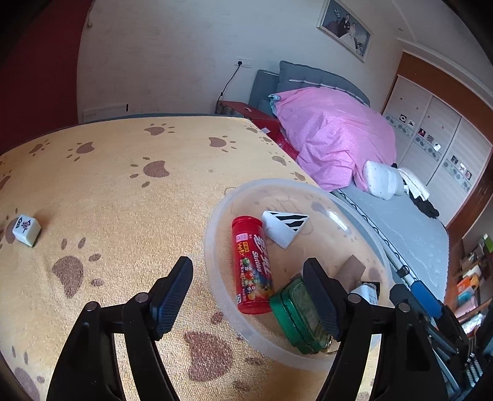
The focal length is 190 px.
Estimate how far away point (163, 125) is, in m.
0.342
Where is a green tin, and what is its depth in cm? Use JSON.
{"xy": [300, 312], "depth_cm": 11.8}
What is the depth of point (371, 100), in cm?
229.9
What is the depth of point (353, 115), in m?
1.096
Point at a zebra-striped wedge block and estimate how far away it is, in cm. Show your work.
Pixel: (283, 226)
Endpoints: (266, 210), (297, 233)
Size in pixels = √((297 − 266)² + (233 − 210)²) = 39 px
True size ≈ 4.0 cm
Distance = focal length × true size ÷ size in pixels = 190 × 4.0 ÷ 39 = 19.5 cm
